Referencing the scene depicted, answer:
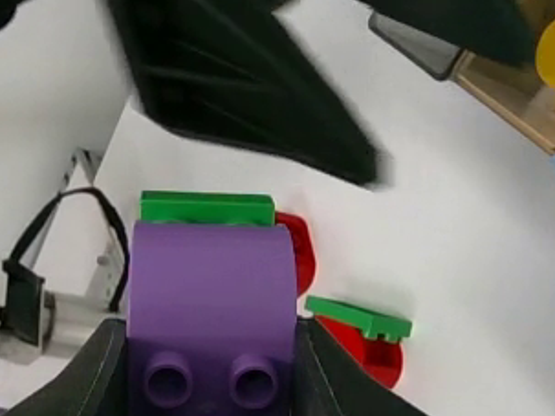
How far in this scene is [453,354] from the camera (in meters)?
0.395

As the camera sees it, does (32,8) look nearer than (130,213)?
No

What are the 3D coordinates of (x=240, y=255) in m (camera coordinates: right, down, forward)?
(-0.007, 0.009, 0.139)

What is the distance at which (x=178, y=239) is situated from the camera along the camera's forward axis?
0.141m

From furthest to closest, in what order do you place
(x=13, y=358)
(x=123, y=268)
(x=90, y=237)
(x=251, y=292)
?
(x=90, y=237) → (x=123, y=268) → (x=13, y=358) → (x=251, y=292)

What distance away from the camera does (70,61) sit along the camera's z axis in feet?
3.044

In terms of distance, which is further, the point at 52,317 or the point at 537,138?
the point at 52,317

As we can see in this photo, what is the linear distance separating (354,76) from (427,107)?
8.3 centimetres

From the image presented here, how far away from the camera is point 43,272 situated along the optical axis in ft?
3.236

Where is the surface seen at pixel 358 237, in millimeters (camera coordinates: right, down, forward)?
(52, 20, 481)

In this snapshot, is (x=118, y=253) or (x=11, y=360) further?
(x=118, y=253)

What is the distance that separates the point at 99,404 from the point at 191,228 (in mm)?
56

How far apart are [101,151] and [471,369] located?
74.7cm

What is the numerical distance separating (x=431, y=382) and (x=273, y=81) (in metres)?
0.254

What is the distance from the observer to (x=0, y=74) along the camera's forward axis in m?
0.899

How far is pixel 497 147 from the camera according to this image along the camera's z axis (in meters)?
0.403

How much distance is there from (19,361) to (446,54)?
50.8 centimetres

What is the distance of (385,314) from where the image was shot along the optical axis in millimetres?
444

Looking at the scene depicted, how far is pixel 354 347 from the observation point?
415 millimetres

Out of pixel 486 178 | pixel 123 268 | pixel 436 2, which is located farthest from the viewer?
pixel 123 268

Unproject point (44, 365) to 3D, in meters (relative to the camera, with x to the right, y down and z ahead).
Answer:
(-0.299, 0.203, 0.902)

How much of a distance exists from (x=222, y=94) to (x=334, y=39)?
344mm

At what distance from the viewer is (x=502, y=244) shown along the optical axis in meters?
0.385
